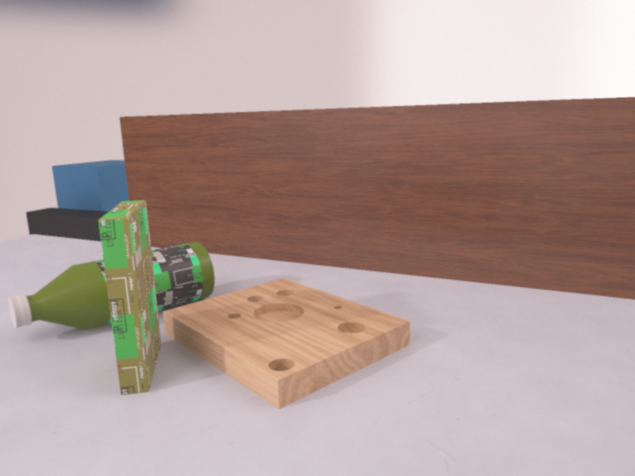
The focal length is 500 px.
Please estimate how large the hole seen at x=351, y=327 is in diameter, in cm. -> approx. 2.5 cm
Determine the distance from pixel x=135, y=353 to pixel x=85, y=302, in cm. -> approx. 13.7 cm
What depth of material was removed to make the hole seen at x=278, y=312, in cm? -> approx. 0.9 cm
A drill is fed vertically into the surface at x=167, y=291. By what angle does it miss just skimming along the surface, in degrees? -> approx. 8°
